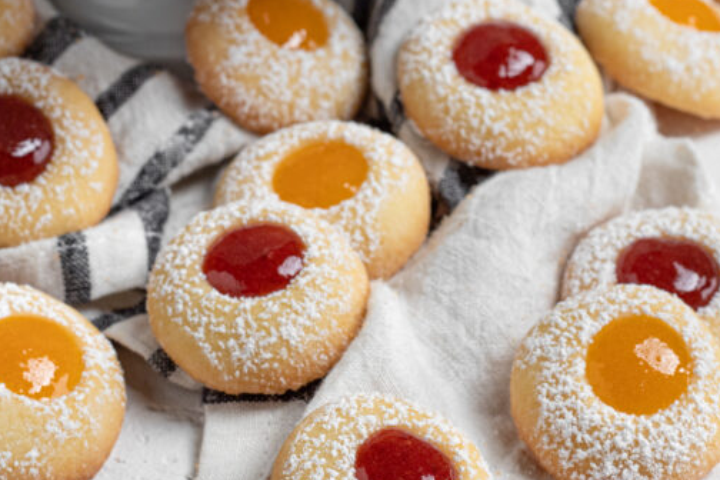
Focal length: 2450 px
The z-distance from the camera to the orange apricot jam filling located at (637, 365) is 48.7 centimeters.
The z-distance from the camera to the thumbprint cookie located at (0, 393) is 48.0 centimeters.
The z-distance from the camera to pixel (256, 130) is 54.5 centimeters.
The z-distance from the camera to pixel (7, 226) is 51.3 centimeters.
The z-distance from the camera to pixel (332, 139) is 53.1 centimeters.
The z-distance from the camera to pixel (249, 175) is 52.7 centimeters.
